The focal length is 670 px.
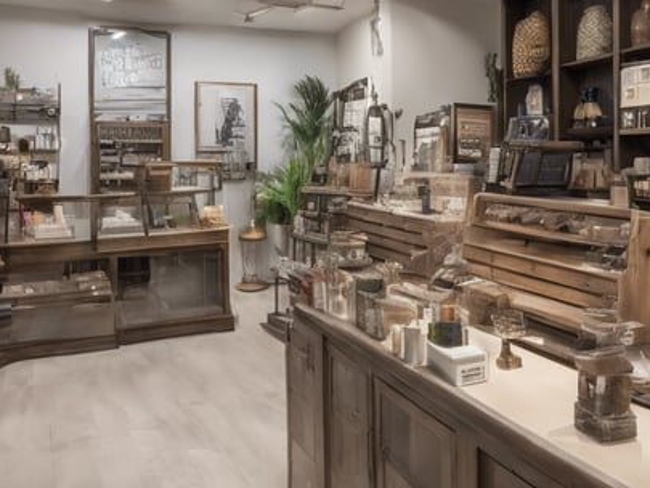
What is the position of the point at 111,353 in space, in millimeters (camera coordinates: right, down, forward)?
(-1864, 960, 5782)

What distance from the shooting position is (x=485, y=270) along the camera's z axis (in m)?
2.56

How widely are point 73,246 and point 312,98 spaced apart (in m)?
4.13

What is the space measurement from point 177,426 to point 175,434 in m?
0.13

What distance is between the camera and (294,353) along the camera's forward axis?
292cm

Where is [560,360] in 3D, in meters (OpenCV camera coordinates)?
(0.69, 0.34, 1.98)

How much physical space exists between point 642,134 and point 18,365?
4919 mm

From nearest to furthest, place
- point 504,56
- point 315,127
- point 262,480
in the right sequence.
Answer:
point 262,480 → point 504,56 → point 315,127

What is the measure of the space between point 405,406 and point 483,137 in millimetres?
4133

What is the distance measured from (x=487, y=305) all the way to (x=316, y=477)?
40.3 inches

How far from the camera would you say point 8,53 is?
299 inches

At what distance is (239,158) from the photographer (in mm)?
8853

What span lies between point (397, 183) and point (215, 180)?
4.14m

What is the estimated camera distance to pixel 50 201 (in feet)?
18.8

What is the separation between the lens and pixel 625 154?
4155mm

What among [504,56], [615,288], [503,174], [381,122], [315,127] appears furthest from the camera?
[315,127]

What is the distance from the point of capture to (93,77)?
26.2 feet

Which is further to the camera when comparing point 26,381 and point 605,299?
point 26,381

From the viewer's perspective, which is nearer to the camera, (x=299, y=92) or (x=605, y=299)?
(x=605, y=299)

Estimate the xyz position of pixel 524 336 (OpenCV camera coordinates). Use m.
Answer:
(0.59, 0.27, 2.00)

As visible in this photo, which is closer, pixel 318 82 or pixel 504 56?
pixel 504 56

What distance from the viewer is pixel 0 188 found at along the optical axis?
217 inches

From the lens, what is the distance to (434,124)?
6398 mm
